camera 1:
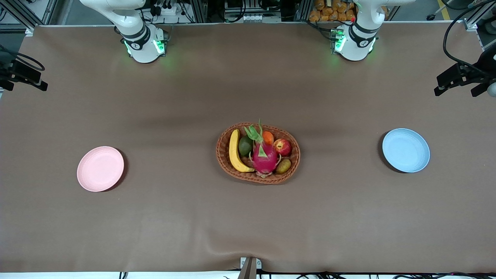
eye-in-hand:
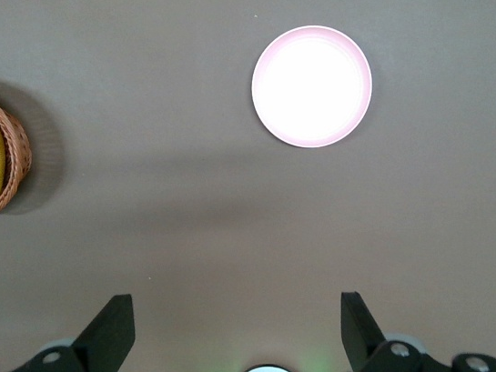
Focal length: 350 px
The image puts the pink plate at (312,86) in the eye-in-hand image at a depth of 23.3 in.
